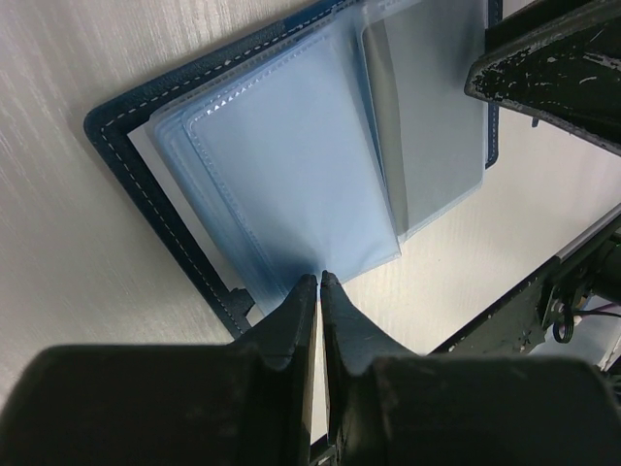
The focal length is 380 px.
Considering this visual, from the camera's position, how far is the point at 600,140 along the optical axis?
0.121 metres

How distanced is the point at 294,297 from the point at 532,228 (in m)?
0.233

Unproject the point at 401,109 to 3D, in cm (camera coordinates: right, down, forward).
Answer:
(3.1, -4.5, 13.7)

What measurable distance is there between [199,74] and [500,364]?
95mm

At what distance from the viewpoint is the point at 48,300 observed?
0.101m

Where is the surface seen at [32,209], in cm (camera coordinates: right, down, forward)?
(-6.8, -0.6, 9.0)

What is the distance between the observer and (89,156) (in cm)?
9.2

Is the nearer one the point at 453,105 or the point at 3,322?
the point at 3,322

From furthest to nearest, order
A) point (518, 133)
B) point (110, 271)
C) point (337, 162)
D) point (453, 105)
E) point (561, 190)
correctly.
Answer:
point (561, 190) > point (518, 133) > point (453, 105) > point (337, 162) > point (110, 271)

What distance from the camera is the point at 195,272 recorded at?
120mm

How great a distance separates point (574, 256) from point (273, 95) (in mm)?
358

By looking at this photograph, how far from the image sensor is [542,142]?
0.752 feet

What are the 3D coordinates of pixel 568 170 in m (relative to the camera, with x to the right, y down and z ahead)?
(0.183, -0.046, 0.271)

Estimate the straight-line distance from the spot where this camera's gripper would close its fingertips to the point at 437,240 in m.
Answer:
0.086

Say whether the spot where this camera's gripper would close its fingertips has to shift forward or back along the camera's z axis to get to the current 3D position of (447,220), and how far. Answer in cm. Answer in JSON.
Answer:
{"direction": "forward", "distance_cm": 5.4}

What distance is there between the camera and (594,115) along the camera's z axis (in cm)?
12.0

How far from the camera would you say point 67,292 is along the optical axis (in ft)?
0.336

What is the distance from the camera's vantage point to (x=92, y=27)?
0.082 meters

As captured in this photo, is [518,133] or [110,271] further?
[518,133]

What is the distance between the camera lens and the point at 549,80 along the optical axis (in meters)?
0.119

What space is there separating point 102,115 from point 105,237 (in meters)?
0.033

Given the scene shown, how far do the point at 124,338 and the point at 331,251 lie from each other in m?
0.076

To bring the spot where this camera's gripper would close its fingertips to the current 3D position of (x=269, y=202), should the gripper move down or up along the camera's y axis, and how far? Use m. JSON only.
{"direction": "up", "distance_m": 0.029}

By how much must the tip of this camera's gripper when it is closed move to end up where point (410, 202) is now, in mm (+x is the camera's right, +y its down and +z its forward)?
(40, -33, 14)

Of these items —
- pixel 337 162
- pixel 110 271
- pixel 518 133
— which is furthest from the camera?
pixel 518 133
